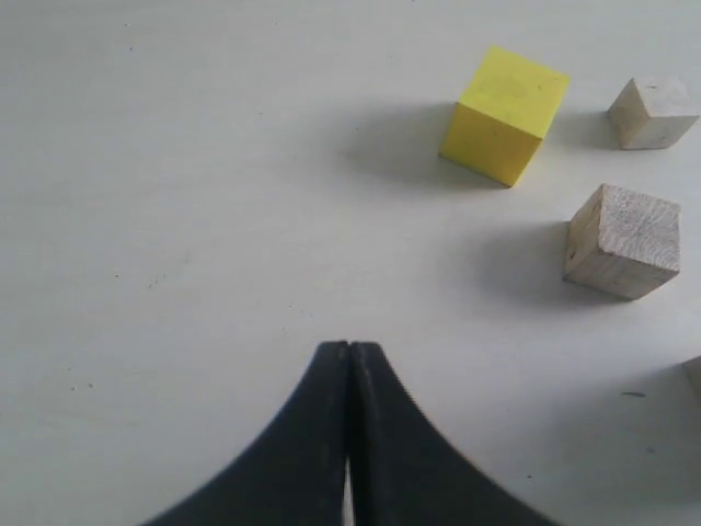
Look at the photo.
Which one is more distant from the lens: pixel (404,223) or pixel (303,457)? Answer: Pixel (404,223).
Find the distance between pixel (585,284) and the camera. Answer: 36.2 centimeters.
Compute the depth of pixel (322,336) in camera coordinates. Answer: 33.9 centimeters.
Compute the depth of pixel (29,94) in camera coordinates. Answer: 40.8 centimeters.
